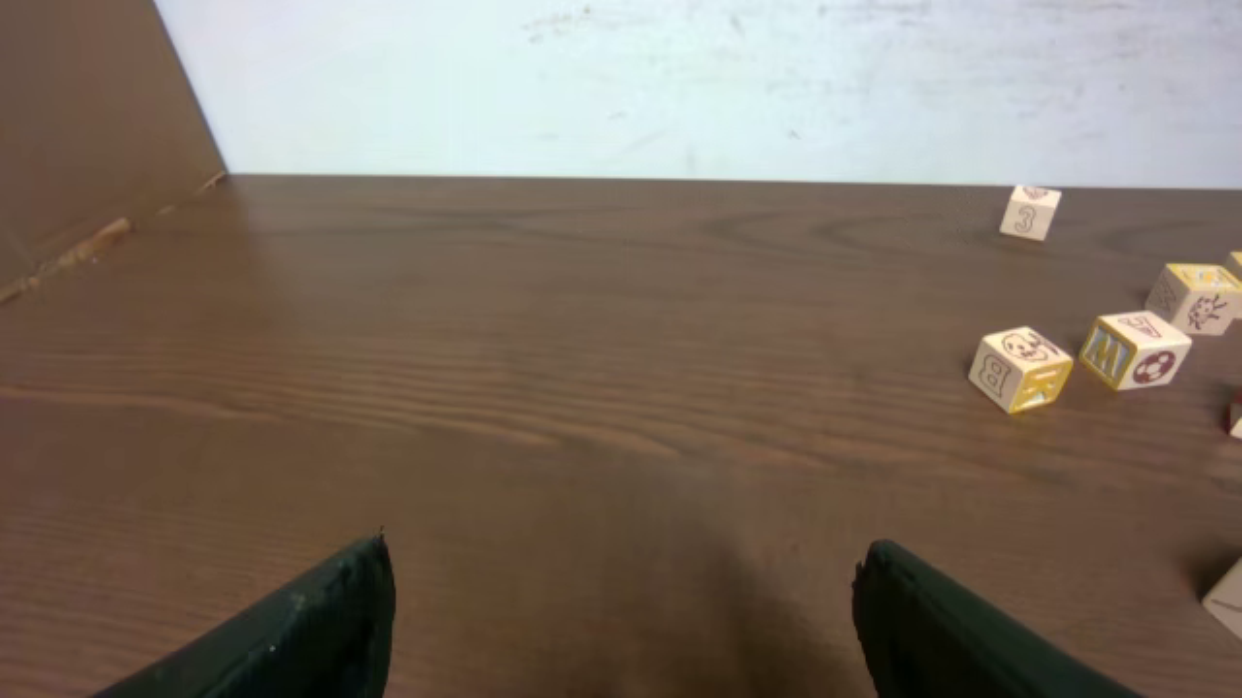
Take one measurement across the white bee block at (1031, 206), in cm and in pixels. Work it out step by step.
Actual size: about 3.4 cm
Edges: (1022, 235), (1038, 189)
Apparent size = sqrt((1038 - 1022)^2 + (235 - 189)^2) = 49 px
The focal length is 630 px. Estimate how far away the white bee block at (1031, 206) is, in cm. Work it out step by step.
Depth = focal length * actual size / apparent size = 630 * 3.4 / 49 = 43.7 cm
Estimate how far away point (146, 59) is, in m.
0.558
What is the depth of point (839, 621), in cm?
23.9
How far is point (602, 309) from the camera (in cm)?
41.9
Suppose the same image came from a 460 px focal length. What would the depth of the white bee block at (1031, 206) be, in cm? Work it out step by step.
Depth = focal length * actual size / apparent size = 460 * 3.4 / 49 = 31.9 cm
